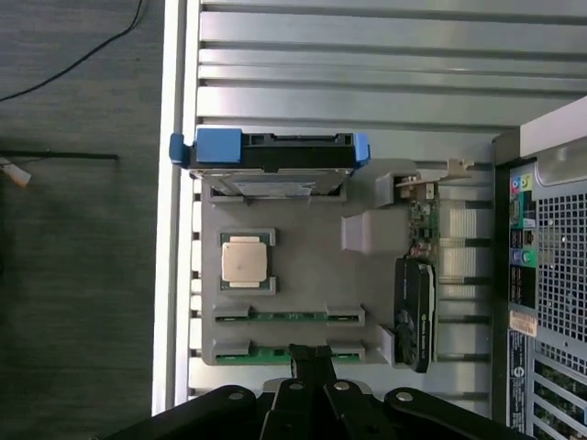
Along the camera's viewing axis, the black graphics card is 297 mm out.
